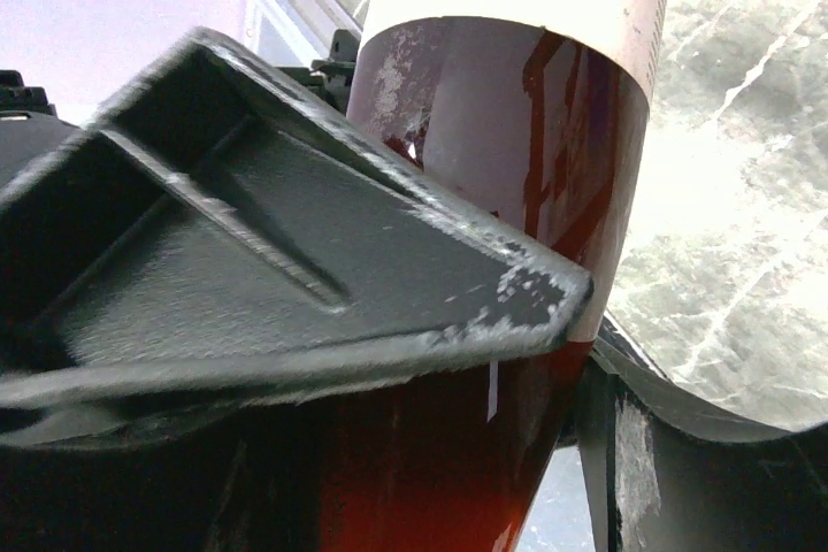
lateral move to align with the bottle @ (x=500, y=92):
0.3 in to the right.
